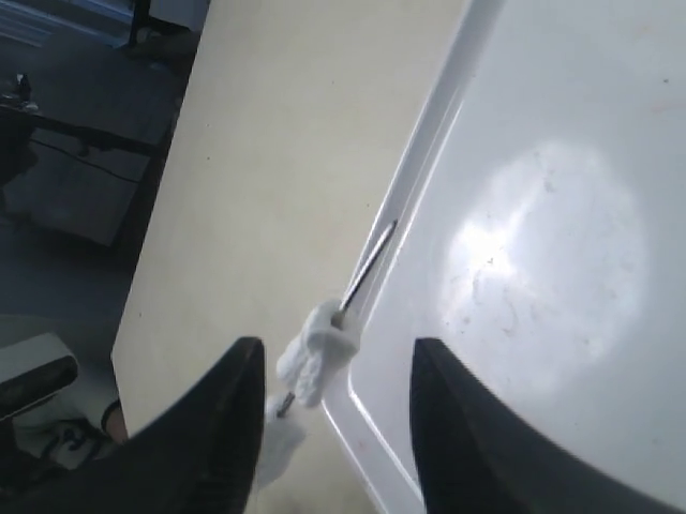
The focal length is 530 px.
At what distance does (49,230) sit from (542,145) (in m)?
1.842

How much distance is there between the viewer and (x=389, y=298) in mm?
267

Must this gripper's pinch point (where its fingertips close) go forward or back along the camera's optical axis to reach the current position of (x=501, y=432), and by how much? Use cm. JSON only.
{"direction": "back", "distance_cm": 4.1}

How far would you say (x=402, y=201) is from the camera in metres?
0.269

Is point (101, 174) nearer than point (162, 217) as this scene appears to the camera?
No

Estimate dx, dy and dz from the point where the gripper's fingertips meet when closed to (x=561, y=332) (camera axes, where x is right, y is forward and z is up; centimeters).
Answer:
(7.5, 6.1, -0.2)

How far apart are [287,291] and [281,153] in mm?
124

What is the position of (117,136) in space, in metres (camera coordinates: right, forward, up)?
(-0.626, 1.485, 0.273)

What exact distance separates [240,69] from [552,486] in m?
0.572

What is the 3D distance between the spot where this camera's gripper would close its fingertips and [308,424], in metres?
0.206

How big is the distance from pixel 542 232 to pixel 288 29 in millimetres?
359

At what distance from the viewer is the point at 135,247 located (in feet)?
5.844

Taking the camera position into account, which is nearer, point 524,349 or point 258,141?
point 524,349

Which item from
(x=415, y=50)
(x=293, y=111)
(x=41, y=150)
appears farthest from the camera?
(x=41, y=150)

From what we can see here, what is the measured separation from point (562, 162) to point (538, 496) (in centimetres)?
15.6

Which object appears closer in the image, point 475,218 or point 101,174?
point 475,218

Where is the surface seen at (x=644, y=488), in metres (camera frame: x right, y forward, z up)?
(0.085, 0.149, -0.071)

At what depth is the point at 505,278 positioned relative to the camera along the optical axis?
206 mm

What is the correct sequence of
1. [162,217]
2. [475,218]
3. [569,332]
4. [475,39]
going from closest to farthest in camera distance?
[569,332]
[475,218]
[475,39]
[162,217]

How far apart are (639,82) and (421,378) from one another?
0.134m

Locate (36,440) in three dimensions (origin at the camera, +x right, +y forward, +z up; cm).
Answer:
(-68.8, 120.3, -46.6)

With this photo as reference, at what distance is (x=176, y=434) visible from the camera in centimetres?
7.7

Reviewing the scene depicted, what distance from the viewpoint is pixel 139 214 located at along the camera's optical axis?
1.739 m

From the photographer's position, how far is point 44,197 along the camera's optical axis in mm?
1694

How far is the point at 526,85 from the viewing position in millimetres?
219

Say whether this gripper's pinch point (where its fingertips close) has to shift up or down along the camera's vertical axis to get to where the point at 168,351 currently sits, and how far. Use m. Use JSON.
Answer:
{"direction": "down", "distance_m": 0.097}

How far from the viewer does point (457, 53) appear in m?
0.256
